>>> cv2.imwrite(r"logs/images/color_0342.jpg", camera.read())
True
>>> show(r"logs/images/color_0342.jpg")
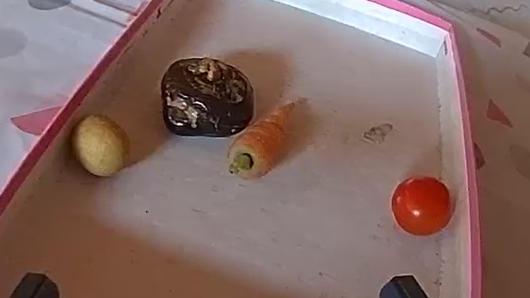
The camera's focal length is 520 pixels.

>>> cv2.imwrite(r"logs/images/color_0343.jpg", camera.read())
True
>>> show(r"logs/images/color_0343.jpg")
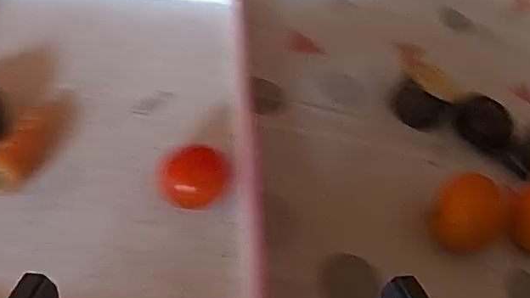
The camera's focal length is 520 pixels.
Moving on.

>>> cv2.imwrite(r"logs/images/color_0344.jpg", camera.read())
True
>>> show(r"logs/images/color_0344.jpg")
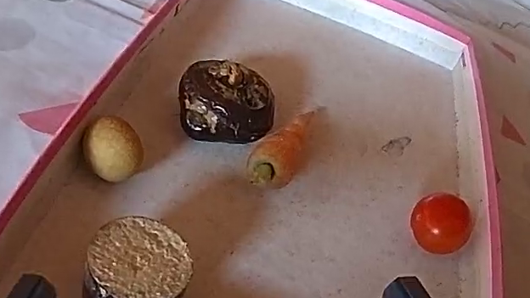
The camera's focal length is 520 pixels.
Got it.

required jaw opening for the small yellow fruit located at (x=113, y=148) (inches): 1
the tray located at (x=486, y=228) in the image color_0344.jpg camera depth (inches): 8
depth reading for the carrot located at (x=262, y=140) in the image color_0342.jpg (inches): 9
